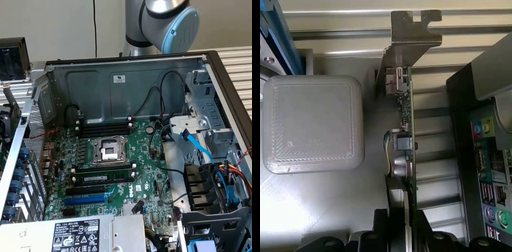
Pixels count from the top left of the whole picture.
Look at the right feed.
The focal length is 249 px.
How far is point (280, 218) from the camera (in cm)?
19.3
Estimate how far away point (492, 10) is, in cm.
25.6
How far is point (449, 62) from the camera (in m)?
0.239
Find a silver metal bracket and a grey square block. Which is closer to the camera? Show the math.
Silver metal bracket: pixel (412, 37), depth ≈ 10.2 cm
Grey square block: pixel (313, 125), depth ≈ 7.1 cm
Compare the depths: 7.1 < 10.2
Closer: grey square block
